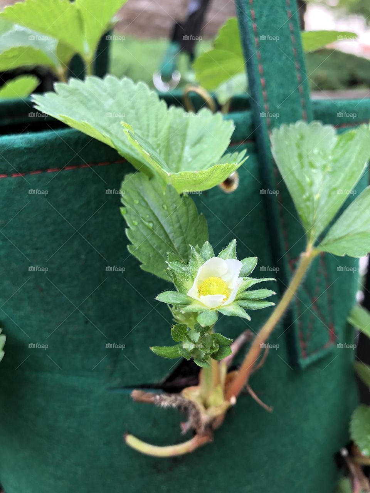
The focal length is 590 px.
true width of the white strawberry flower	17 mm
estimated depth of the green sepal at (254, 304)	168 mm
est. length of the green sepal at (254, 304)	11 mm
